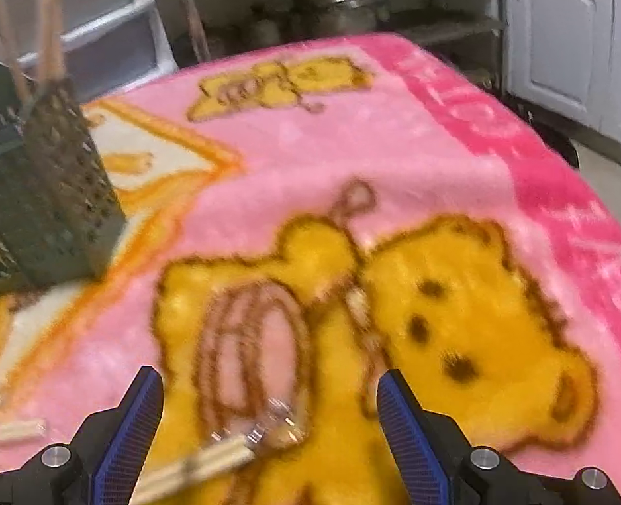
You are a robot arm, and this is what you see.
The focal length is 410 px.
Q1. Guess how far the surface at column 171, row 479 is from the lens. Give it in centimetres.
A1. 13.3 cm

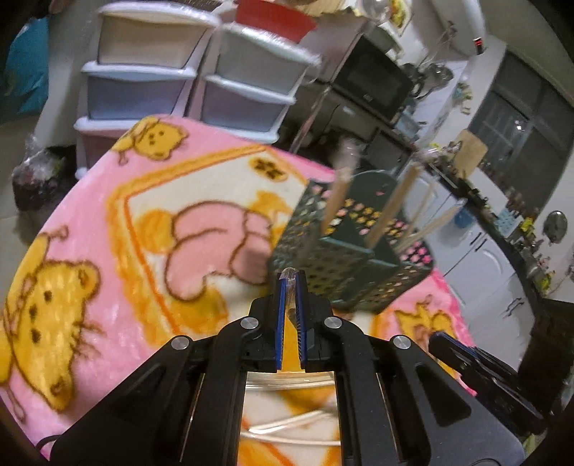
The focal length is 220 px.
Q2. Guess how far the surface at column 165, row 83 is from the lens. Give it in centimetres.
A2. 43.5 cm

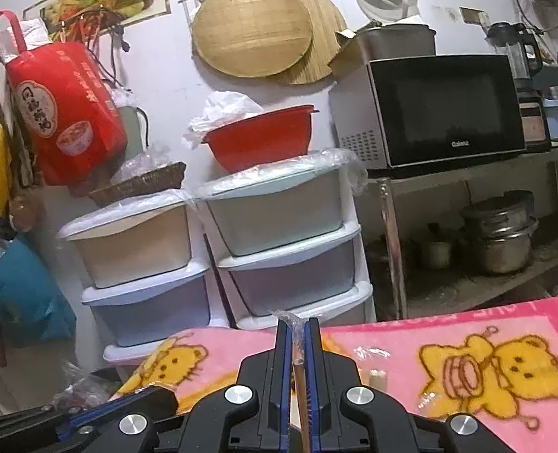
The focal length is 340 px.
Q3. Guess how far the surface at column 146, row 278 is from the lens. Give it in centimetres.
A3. 73.5 cm

